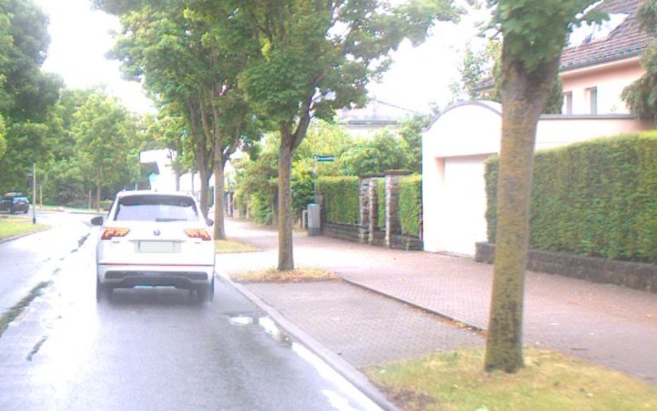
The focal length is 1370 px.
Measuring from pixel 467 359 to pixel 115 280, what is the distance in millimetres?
8599

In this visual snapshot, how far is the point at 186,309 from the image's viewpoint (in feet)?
63.9

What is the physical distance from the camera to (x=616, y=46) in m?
41.3

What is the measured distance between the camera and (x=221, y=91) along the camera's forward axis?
150ft

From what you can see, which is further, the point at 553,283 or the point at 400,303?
the point at 553,283

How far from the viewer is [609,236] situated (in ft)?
73.7

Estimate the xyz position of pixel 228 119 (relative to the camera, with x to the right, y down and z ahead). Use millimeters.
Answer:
(-3256, -2687, 44460)

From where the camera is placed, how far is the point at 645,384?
1052 cm

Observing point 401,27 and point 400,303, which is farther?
point 401,27

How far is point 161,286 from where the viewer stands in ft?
64.4

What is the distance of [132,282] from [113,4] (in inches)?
353

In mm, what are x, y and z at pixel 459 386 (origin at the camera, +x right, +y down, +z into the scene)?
(970, 1304, 10550)

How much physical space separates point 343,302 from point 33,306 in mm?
4495

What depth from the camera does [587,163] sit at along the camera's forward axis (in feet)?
76.8

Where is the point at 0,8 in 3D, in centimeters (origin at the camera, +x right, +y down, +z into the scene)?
(-982, -567, 4025)

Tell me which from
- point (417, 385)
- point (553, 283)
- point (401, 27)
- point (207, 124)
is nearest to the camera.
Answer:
point (417, 385)

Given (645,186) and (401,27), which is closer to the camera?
(645,186)

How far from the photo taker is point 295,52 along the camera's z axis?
84.7ft

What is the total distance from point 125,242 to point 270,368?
7.41 metres

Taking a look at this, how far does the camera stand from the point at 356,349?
46.4 ft

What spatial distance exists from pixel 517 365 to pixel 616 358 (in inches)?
63.0

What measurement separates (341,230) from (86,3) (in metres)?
22.9

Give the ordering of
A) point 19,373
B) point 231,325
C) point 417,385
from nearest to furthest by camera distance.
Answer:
point 417,385
point 19,373
point 231,325
